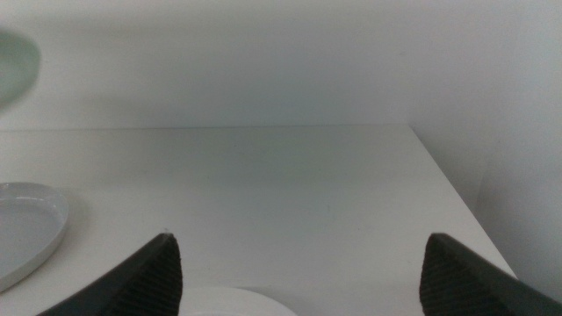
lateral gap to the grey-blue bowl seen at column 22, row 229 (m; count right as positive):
-0.268
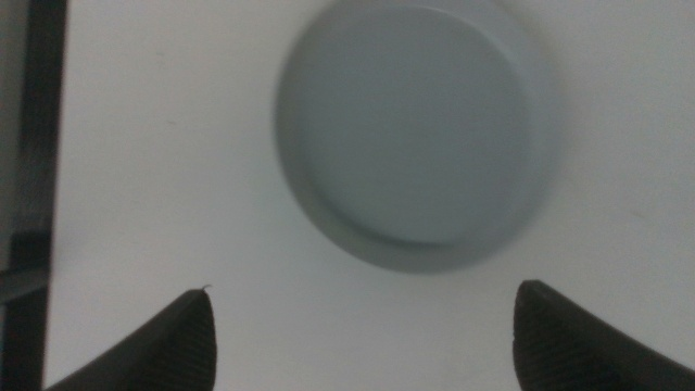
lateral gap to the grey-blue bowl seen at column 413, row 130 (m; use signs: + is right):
0.040
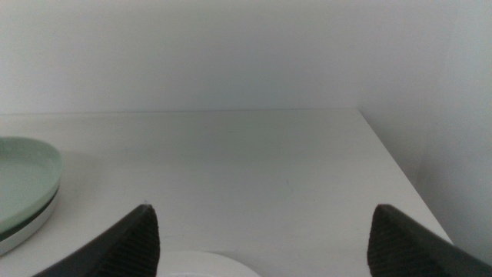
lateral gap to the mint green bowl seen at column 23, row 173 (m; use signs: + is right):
-0.295
